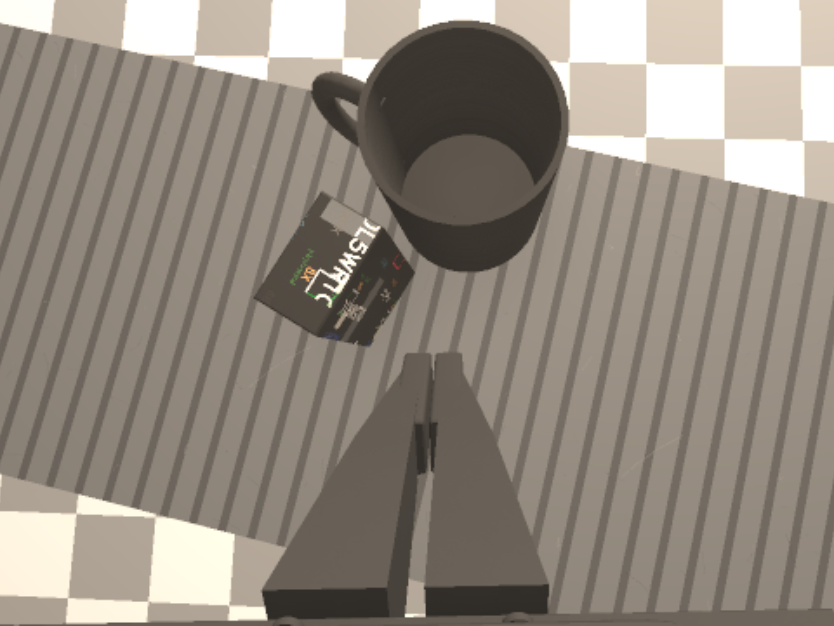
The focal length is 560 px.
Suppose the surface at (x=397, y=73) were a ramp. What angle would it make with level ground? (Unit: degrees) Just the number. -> 90
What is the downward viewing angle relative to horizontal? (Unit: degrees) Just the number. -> 81
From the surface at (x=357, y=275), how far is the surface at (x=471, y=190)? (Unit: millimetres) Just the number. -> 120
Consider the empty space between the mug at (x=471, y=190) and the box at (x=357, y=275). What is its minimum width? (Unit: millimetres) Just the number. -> 10
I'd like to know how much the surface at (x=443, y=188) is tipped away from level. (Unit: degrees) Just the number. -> 0
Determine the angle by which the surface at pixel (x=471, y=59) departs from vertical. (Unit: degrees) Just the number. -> 0
